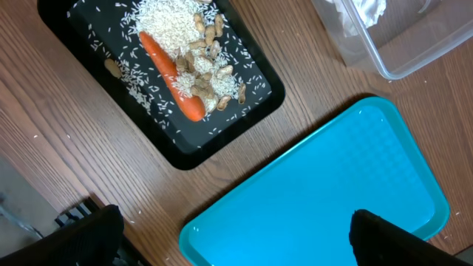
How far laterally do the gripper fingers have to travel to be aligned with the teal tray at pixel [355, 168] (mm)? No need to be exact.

right: 198

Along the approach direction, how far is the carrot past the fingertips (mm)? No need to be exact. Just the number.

236

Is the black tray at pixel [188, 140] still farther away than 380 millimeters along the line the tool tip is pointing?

No.

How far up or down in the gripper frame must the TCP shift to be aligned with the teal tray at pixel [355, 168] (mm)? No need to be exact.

down: 156

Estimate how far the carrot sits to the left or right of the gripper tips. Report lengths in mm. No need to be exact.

left: 62

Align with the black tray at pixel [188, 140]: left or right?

left

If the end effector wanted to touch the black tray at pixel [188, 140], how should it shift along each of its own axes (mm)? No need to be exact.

left: 74, down: 97 and forward: 250

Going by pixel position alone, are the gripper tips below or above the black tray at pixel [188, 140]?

Below.

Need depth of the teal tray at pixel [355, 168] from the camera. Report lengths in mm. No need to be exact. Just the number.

399

